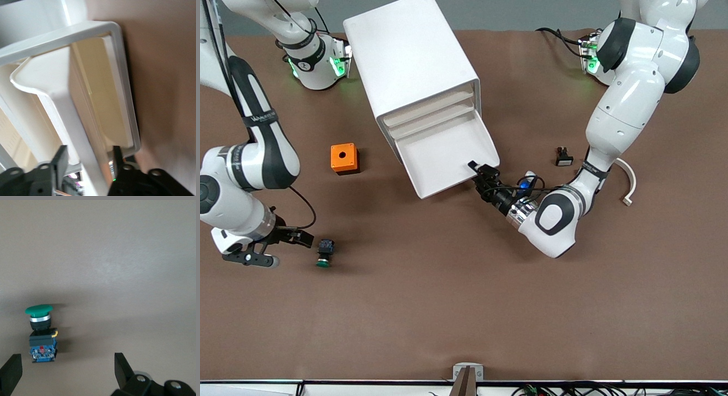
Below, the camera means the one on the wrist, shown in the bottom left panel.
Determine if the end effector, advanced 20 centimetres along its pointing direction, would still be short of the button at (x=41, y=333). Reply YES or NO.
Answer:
NO
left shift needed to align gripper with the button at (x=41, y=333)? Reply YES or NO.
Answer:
YES
